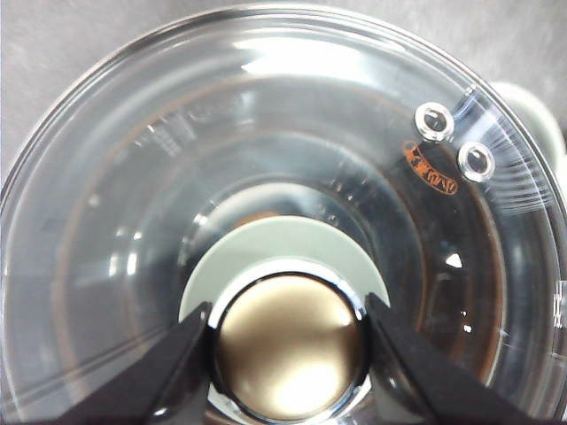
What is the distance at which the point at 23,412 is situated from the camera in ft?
0.515

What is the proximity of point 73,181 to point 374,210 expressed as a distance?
0.173m

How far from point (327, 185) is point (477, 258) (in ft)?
0.323

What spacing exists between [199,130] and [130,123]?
0.035 meters

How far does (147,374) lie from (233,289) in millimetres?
36

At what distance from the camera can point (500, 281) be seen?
0.194m

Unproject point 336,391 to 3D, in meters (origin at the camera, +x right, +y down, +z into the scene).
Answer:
(0.008, 0.034, 0.075)

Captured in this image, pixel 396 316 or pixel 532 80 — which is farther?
pixel 532 80

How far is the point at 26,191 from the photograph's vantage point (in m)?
0.162

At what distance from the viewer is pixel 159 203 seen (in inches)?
9.04

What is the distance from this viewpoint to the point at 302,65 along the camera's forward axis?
0.183 m

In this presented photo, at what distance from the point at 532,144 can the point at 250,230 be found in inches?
5.02

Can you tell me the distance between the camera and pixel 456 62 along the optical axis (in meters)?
0.169

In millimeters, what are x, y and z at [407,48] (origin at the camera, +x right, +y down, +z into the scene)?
(47, -69, 170)

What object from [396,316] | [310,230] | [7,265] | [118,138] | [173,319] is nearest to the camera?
[396,316]

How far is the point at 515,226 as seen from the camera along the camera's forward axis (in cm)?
18.7

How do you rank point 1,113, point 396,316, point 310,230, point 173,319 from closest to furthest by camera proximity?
point 396,316 < point 310,230 < point 173,319 < point 1,113

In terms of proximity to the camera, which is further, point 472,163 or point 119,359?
point 119,359

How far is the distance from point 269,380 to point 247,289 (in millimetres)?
33

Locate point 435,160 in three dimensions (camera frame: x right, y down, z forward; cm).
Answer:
(6.7, -2.5, 19.3)

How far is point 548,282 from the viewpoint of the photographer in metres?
0.178

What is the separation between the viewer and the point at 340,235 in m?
0.143

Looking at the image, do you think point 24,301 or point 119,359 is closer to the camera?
point 24,301
